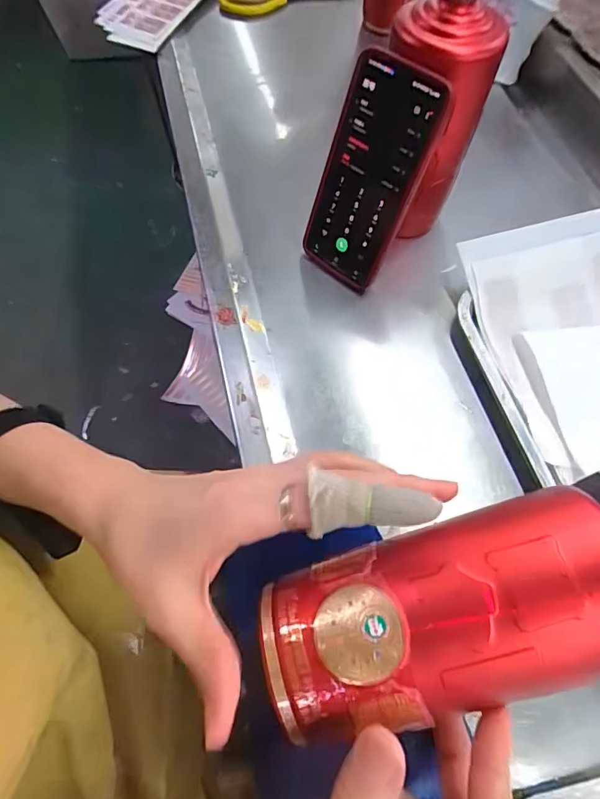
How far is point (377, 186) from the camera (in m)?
0.378
